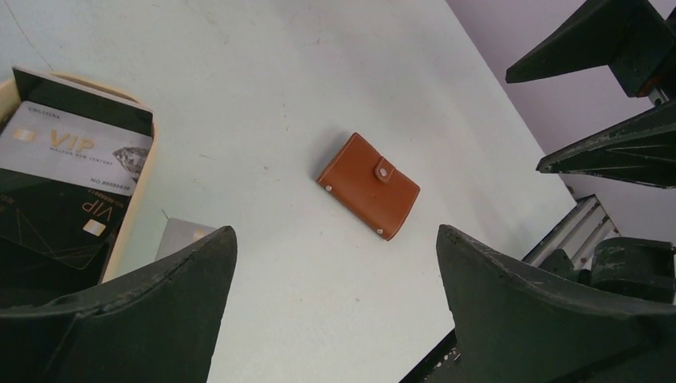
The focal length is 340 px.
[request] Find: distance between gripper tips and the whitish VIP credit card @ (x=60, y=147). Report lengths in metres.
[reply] about 0.225 m
